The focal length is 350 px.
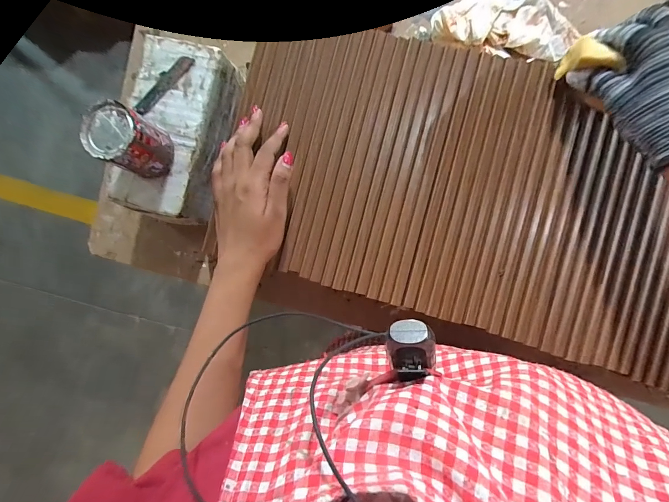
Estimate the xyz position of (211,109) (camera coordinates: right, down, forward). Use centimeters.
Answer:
(-16.0, -18.4, 45.4)

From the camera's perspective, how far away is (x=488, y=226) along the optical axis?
0.380m

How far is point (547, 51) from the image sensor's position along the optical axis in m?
0.474

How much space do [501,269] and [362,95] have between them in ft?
0.820

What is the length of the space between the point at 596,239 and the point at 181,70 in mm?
526

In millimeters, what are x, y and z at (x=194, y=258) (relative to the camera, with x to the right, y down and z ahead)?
(-223, 12, 555)

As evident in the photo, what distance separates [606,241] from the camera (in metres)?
0.367

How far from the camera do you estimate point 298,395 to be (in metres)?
0.214

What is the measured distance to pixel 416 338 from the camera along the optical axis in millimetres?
177

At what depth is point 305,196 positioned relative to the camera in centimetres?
40.7

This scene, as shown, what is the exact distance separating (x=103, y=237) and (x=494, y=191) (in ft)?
1.901

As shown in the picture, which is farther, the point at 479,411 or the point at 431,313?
the point at 431,313

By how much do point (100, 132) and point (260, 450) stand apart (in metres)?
0.372

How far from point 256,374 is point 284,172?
20.6 cm

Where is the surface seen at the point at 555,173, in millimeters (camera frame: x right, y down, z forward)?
(238, -84, 375)

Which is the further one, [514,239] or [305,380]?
[514,239]

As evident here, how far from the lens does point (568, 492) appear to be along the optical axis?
0.147 m

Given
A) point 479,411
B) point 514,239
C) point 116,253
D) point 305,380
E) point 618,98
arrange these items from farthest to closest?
point 116,253 > point 514,239 > point 618,98 > point 305,380 > point 479,411

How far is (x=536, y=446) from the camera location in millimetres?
157

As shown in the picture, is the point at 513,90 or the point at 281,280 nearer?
the point at 513,90

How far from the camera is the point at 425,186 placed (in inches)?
15.31

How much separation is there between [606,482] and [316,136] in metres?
0.378

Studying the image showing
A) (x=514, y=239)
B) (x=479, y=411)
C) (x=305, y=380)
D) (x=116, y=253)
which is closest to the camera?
(x=479, y=411)
